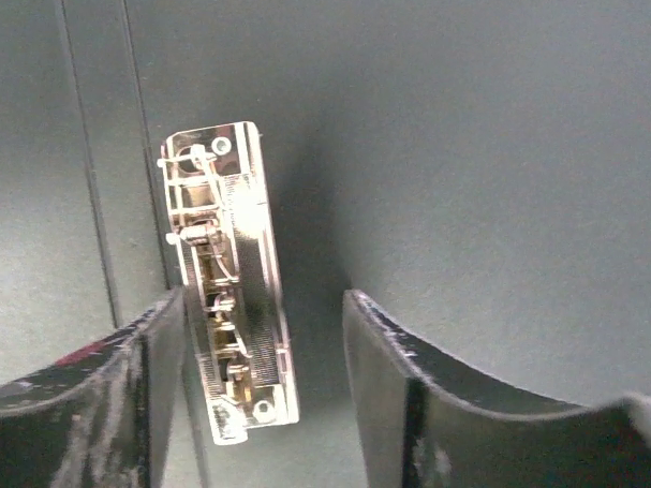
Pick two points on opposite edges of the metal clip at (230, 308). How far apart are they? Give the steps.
Physical size ≈ 9.7 cm
Edges: (204, 127), (248, 428)
Size in pixels = sqrt((248 - 204)^2 + (428 - 127)^2) = 304 px
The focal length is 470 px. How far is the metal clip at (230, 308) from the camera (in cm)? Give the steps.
Distance from the camera = focal length * physical size / size in pixels = 470 * 9.7 / 304 = 15.0 cm
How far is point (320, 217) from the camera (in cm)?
14.7
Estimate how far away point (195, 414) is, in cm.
15.4
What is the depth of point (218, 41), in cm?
14.2
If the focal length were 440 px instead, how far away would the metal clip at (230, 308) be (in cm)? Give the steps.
Distance from the camera = focal length * physical size / size in pixels = 440 * 9.7 / 304 = 14.0 cm
